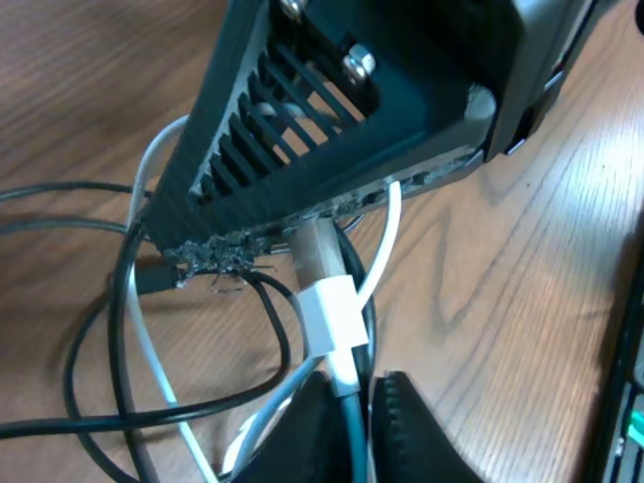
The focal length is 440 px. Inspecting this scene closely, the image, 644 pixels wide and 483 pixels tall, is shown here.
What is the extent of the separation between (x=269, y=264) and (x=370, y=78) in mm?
234

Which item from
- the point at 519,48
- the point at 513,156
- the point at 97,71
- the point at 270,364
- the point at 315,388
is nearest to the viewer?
the point at 519,48

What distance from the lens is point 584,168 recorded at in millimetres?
450

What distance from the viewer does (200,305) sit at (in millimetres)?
284

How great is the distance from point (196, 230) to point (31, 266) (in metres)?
0.210

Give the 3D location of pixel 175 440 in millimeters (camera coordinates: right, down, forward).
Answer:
(-83, 113, 254)

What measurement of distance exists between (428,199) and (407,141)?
0.987 ft

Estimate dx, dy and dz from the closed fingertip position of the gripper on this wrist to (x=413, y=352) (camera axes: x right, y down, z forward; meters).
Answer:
(0.061, 0.048, 0.223)

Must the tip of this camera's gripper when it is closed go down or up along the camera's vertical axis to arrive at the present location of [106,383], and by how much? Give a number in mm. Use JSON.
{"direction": "down", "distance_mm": 46}

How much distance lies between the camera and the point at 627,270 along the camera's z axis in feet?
1.374

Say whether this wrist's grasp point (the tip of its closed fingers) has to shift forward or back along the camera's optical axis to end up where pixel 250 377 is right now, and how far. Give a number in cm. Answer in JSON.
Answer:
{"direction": "forward", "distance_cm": 18.3}

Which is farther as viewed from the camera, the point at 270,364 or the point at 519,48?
the point at 270,364

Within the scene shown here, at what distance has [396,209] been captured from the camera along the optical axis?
10.2cm

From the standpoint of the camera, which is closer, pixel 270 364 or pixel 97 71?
pixel 270 364

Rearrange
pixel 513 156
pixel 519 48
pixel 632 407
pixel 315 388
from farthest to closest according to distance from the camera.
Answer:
1. pixel 513 156
2. pixel 632 407
3. pixel 315 388
4. pixel 519 48

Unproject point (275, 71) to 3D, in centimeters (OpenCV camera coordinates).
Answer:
(-1.0, -3.9, 10.1)

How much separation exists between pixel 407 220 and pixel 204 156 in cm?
27.0

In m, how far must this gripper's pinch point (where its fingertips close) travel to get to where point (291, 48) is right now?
0.079

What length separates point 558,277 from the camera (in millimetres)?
387

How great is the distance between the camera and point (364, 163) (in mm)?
83

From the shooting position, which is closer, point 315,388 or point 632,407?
point 315,388

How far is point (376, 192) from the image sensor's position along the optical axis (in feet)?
0.320

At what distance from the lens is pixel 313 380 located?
0.284 ft

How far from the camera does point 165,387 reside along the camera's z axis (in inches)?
10.21

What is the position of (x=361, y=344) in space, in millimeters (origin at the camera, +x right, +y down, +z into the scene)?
(8, 21, 88)

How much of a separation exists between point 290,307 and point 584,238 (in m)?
0.310
